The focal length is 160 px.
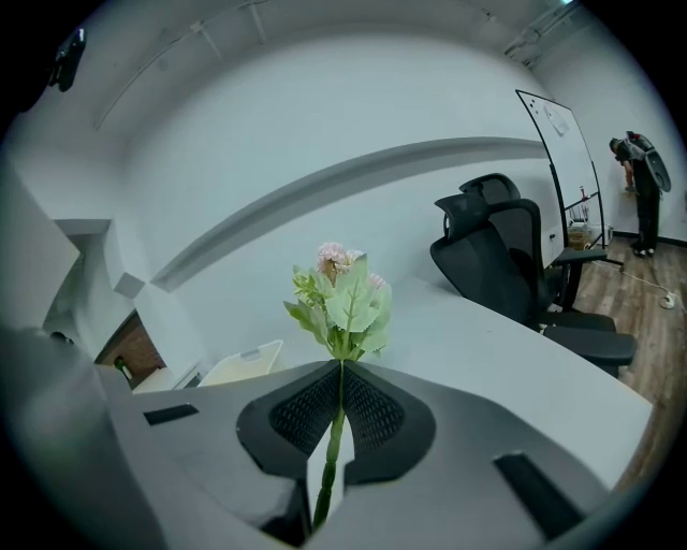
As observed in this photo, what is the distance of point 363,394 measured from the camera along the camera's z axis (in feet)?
0.269

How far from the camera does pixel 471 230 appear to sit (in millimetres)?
584

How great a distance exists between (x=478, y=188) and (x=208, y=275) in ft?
5.679

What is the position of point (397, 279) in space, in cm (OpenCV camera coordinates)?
(36.2, 1.3, 105.1)

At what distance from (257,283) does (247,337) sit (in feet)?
1.459

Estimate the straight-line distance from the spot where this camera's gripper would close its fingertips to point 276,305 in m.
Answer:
1.049

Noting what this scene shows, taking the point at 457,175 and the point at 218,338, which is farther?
the point at 218,338

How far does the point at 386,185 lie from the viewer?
94.2 cm

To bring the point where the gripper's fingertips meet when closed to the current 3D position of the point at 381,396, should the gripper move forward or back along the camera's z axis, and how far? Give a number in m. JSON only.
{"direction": "back", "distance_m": 0.038}

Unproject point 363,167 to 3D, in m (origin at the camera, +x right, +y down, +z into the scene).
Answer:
(0.126, -0.699, 0.902)

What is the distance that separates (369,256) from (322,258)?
863 millimetres

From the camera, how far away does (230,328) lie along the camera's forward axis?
1056mm

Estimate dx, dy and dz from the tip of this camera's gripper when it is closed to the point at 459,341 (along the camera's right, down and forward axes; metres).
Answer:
(0.295, 0.103, 0.230)

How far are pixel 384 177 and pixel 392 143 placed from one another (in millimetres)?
217

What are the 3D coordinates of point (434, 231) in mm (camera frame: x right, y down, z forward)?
(621, -318, 1003)

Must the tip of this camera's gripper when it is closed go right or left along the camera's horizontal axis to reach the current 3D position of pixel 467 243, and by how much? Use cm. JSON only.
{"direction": "right", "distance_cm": 52.4}

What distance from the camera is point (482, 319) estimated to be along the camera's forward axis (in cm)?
35.9

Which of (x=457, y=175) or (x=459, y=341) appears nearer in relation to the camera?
(x=459, y=341)

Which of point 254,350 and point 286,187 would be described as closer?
point 254,350

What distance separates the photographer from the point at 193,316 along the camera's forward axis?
3.352 ft

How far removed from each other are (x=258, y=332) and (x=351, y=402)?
1.205 meters

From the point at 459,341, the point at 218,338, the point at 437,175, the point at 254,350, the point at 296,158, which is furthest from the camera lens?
the point at 218,338

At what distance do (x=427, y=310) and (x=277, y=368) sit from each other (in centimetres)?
49.4

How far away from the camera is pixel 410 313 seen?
562 millimetres

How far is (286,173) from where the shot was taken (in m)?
0.777

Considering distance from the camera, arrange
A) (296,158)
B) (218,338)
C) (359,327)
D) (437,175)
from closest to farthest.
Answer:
(359,327), (296,158), (437,175), (218,338)

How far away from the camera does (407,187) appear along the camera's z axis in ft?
3.111
